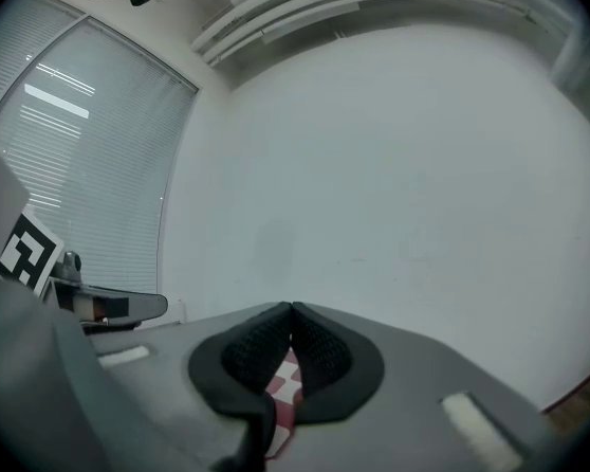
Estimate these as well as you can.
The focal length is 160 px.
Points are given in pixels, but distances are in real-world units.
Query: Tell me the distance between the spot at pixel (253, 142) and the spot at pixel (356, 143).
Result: About 598 mm.
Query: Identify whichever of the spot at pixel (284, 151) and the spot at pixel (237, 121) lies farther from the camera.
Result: The spot at pixel (237, 121).
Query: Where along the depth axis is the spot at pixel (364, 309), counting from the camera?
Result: It's 519 mm away.
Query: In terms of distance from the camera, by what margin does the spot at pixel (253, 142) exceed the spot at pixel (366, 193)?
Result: 288 mm farther.
